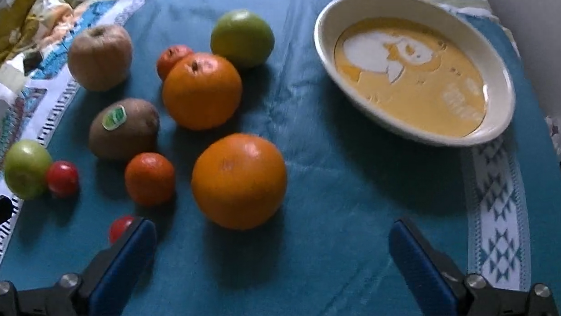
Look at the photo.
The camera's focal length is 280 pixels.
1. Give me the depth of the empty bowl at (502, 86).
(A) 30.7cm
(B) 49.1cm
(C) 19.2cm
C
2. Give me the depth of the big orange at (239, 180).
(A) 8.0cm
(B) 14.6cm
B
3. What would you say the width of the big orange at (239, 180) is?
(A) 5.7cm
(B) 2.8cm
A
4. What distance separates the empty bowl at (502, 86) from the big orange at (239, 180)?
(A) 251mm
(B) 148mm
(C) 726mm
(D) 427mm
A
